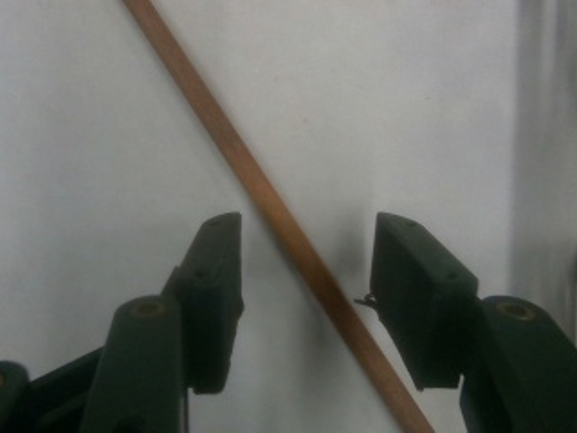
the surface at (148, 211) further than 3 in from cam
Yep.

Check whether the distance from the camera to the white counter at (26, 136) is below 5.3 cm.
Nope.

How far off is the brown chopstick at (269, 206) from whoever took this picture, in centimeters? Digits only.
11.6

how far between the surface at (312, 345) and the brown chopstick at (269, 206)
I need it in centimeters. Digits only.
4.5

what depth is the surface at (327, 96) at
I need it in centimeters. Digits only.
11.6

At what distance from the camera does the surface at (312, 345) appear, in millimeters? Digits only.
121

